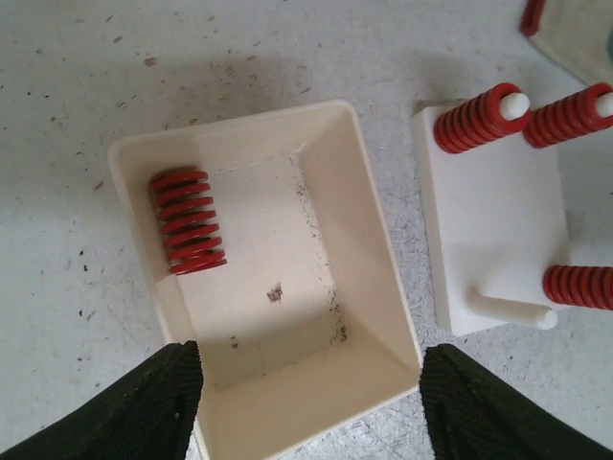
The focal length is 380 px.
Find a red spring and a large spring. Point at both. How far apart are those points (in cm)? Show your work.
Red spring: at (190, 241), depth ≈ 19.4 cm
Large spring: at (581, 287), depth ≈ 25.4 cm
Gap across the image ≈ 25.1 cm
Depth gap = 25.4 − 19.4 = 6.0 cm
Distance = √(gap across the image² + depth gap²) = √(25.1² + 6.0²) = 25.8 cm
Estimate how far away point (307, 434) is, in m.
0.16
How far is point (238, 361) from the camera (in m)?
0.22
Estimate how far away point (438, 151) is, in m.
0.26
